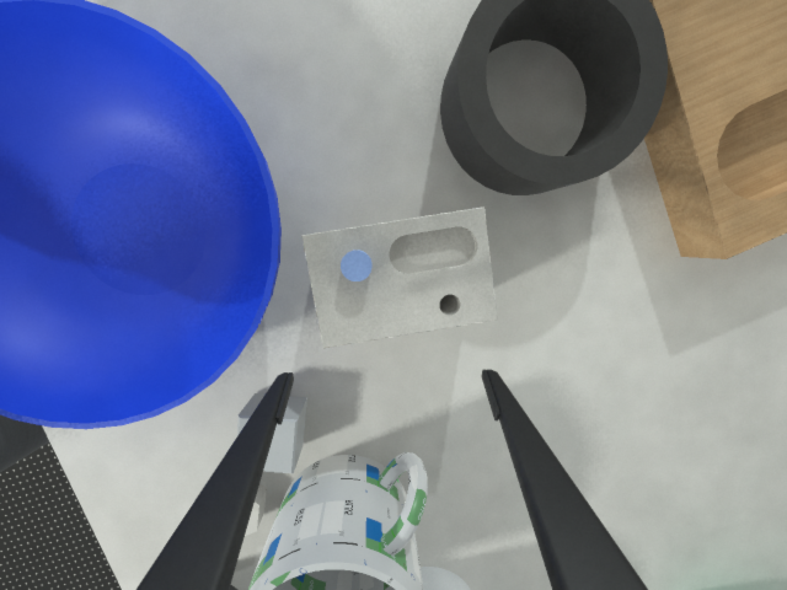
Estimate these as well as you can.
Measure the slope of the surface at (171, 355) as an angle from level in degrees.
44°
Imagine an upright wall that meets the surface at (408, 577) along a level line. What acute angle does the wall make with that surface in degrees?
1°
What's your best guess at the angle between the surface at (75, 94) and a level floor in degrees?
43°
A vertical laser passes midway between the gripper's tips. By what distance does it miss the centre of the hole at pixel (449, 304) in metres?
0.037 m
